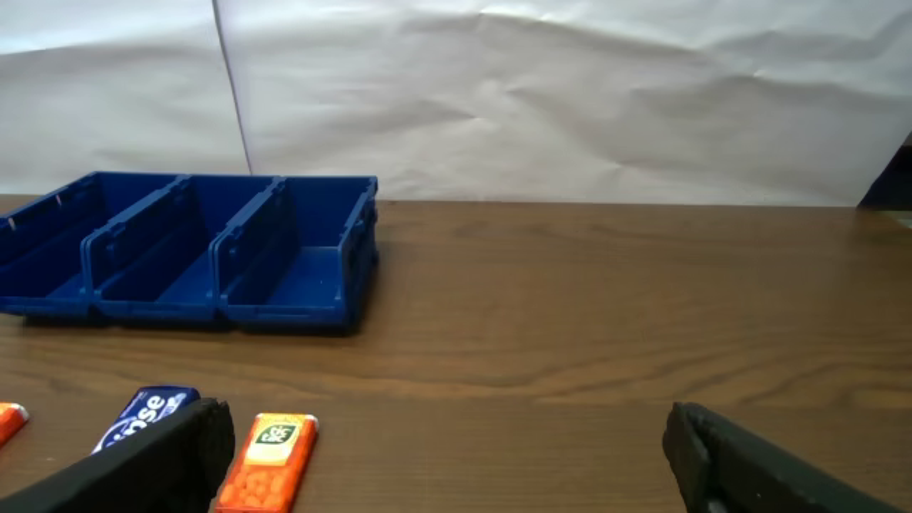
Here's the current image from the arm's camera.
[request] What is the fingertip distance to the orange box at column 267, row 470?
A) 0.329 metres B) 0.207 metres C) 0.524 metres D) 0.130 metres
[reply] B
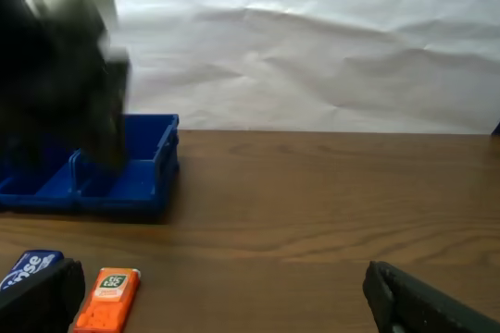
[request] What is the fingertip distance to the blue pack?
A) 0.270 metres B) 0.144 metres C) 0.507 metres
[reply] A
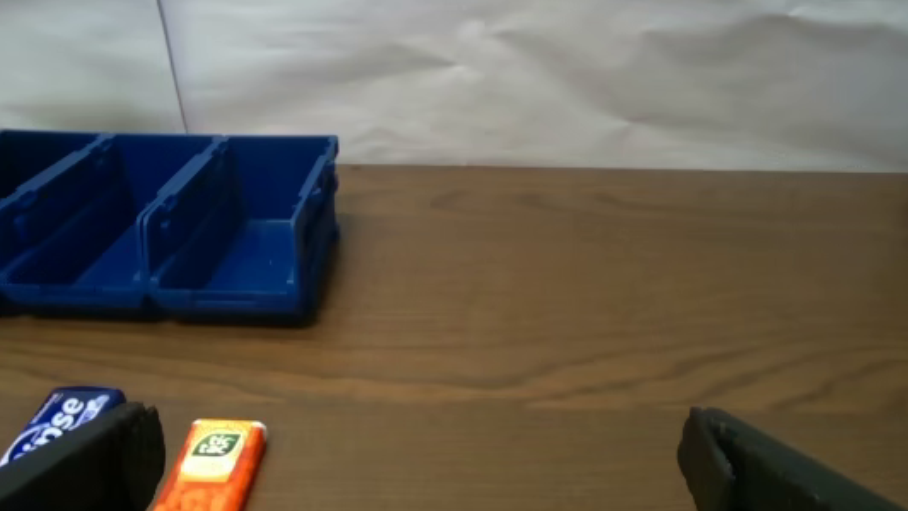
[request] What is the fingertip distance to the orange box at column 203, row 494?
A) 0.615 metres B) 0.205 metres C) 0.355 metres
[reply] B
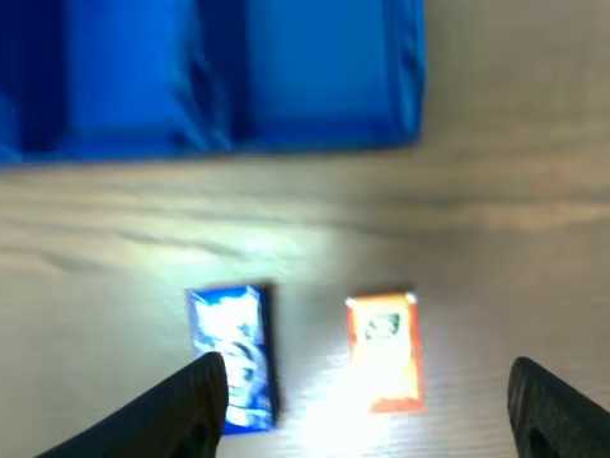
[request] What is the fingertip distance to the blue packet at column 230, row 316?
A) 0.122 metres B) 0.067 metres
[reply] A
